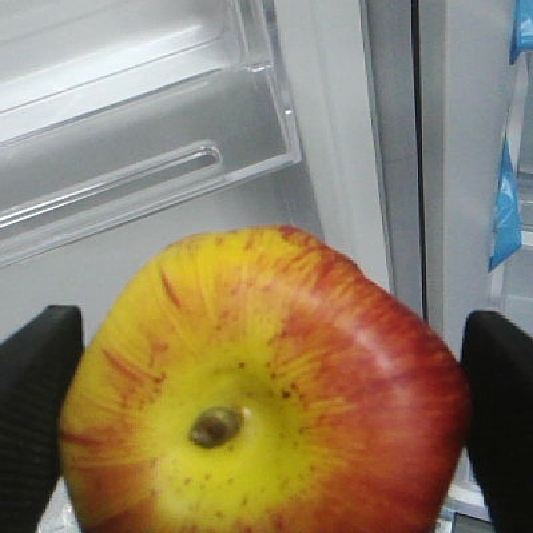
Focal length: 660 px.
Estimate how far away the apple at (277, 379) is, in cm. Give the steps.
Physical span ~ 5.7 cm
Edge pixels: (74, 379), (462, 379)
Span in pixels = 462 - 74 = 388 px
Depth = focal length * physical span / span in pixels = 660 * 5.7 / 388 = 9.7 cm
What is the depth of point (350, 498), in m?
0.089
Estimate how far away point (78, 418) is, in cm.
9.4
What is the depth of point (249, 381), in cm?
9.5
